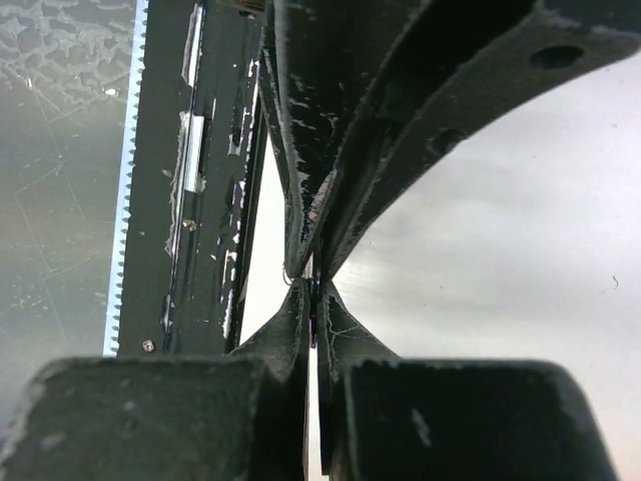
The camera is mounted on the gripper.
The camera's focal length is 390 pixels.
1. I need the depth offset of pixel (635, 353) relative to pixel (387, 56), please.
9.9 inches farther.
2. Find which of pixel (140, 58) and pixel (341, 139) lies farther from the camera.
Pixel (140, 58) sits farther back.
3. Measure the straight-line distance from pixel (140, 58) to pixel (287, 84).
About 14.2 inches.
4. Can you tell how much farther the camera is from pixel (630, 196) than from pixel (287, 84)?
Pixel (630, 196) is 9.2 inches farther back.
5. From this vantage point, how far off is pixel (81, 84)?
About 14.7 inches from the camera.
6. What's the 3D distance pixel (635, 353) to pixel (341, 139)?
Roughly 14.0 inches.
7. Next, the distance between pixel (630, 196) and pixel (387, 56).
Roughly 13.3 inches in a straight line.
